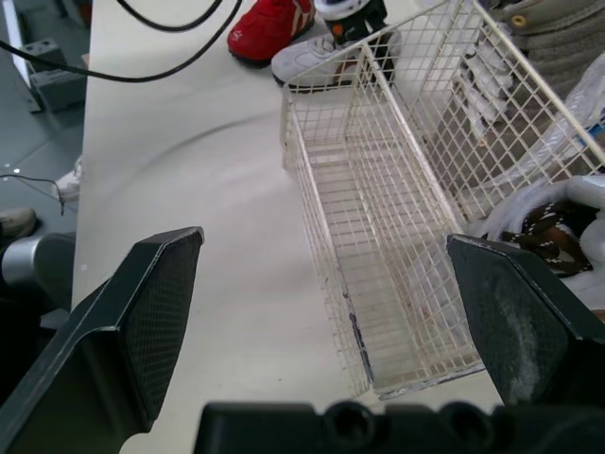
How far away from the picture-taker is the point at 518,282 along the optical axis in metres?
0.071

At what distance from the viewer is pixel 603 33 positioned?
8.43 inches

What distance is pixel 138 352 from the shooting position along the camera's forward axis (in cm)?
6.4

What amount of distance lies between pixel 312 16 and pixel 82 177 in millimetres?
366

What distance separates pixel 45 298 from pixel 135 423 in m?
0.401

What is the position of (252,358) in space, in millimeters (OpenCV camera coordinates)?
(-40, 106, 296)

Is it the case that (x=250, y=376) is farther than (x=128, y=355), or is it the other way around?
(x=250, y=376)

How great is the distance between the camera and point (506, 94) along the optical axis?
261 mm

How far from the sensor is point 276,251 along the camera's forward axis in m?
0.345

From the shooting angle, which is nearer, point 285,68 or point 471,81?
point 471,81

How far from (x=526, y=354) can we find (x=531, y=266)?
1.7 cm

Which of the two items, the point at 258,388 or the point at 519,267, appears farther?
the point at 258,388

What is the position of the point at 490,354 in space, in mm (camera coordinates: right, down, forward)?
(41, 28, 80)

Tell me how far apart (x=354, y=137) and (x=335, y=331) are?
0.205 m

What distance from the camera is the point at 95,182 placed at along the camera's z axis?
0.371 meters

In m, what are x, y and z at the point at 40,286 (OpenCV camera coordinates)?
(-0.272, 0.060, 0.377)

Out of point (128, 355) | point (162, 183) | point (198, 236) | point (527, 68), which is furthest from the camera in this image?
point (162, 183)

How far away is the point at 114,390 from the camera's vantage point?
0.205 ft

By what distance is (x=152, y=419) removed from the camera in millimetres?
69

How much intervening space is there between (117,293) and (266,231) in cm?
29.0

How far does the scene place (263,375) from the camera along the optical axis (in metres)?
0.291

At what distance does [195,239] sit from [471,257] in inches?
2.76

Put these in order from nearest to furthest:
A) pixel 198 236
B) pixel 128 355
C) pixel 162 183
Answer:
pixel 128 355 < pixel 198 236 < pixel 162 183
